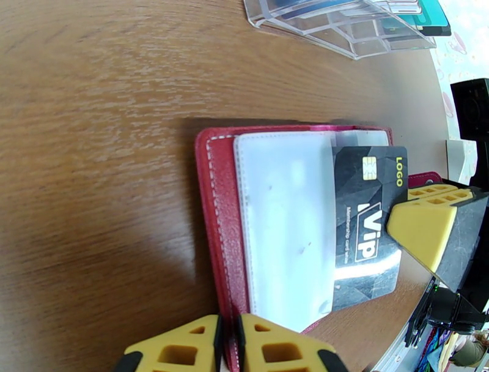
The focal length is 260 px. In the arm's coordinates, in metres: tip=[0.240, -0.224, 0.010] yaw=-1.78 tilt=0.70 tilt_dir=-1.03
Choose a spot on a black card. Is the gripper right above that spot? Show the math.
Black card: at (367, 226)
Where the gripper would land: (235, 315)
Error right in the image ~ 0.057 m
Error up in the image ~ 0.033 m
Image right, in the arm's axes = (cos(yaw), sin(yaw)) = (cos(-1.78), sin(-1.78)) = (-0.208, -0.978)
Image up, in the arm's axes = (-sin(yaw), cos(yaw)) = (0.978, -0.208)
Move = error right * image right + error up * image up = 0.057 * (-0.208, -0.978) + 0.033 * (0.978, -0.208) = (0.020, -0.063) m
New position = tip + move = (0.240, -0.224) + (0.020, -0.063) = (0.260, -0.287) m
Distance to move = sqrt(0.020**2 + (-0.063)**2) = 0.066 m
Lined up (within 0.02 m)? 0.066 >= 0.02, so no
